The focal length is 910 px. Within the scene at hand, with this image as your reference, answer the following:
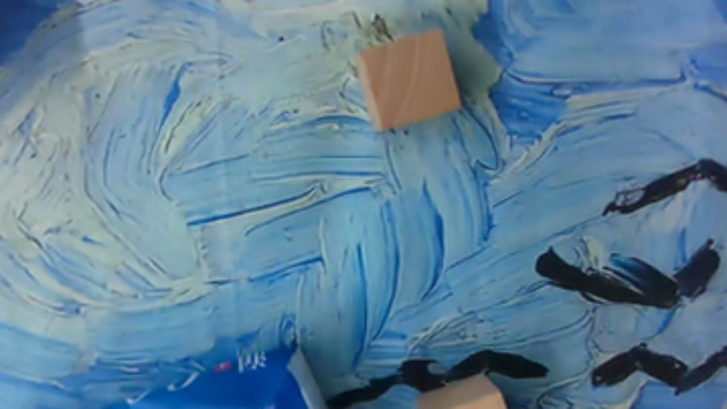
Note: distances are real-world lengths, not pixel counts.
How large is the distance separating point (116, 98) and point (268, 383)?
124mm

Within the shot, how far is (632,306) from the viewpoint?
0.37 meters

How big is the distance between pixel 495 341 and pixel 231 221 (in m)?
0.12

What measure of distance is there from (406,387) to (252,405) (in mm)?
75

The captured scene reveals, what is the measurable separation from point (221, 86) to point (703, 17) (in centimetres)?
18.6

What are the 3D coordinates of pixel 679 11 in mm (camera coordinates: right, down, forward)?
(120, -73, 365)

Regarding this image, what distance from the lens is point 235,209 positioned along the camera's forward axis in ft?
1.16

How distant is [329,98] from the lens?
1.162 ft

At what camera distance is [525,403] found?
369mm

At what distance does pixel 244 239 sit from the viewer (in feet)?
1.16

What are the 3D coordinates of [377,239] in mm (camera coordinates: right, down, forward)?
(6, 14, 358)

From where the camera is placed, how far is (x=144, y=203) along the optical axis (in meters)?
0.35

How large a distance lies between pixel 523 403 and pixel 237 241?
0.431 ft

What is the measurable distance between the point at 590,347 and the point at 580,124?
8.8 centimetres

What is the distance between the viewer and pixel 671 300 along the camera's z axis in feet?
1.22

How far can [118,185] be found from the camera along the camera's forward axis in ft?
1.15

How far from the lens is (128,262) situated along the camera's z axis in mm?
351

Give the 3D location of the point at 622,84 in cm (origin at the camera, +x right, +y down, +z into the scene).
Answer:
(9.9, -4.6, 36.5)
